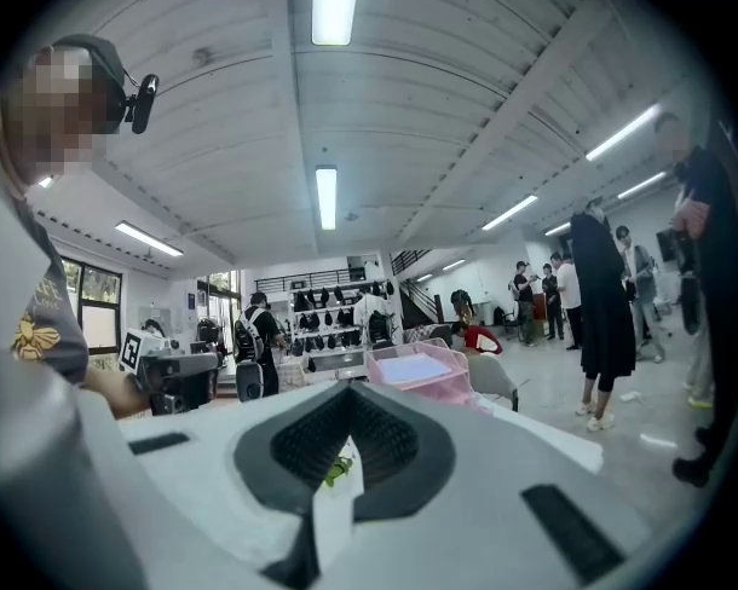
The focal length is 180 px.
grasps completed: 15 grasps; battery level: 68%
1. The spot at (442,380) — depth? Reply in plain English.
It's roughly 0.43m from the lens.
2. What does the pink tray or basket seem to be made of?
It seems to be made of plastic.
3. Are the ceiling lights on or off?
The ceiling lights are on.
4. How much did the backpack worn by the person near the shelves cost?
I can't tell what the backpack cost from this photo.
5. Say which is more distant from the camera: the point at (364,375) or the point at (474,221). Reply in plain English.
The point at (474,221) is further.
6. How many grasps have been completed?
15 grasps
